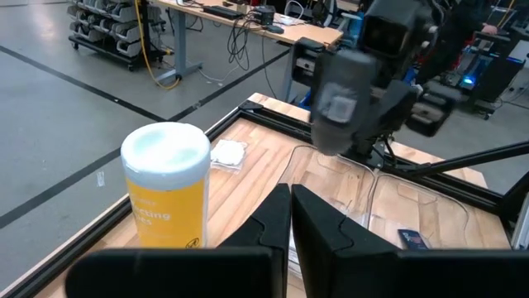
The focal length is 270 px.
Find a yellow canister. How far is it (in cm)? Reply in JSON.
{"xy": [166, 147], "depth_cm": 32.7}
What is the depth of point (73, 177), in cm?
159.5
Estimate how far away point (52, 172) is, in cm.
159.7
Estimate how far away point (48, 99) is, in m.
2.167
